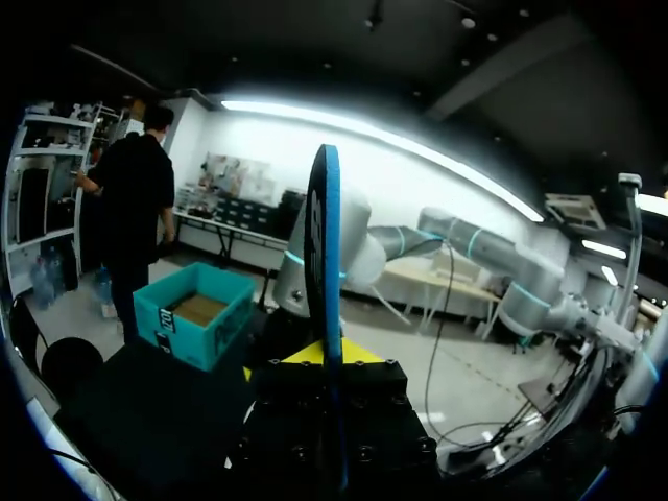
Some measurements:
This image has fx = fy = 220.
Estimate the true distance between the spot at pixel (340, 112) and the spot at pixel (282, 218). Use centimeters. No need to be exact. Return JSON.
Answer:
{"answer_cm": 161}
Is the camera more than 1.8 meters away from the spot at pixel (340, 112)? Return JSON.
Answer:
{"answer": true}
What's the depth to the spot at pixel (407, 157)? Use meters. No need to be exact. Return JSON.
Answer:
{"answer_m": 3.04}
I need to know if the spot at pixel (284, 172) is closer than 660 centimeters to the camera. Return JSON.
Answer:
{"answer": true}
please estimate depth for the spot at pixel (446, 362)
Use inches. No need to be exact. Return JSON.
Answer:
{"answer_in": 86}
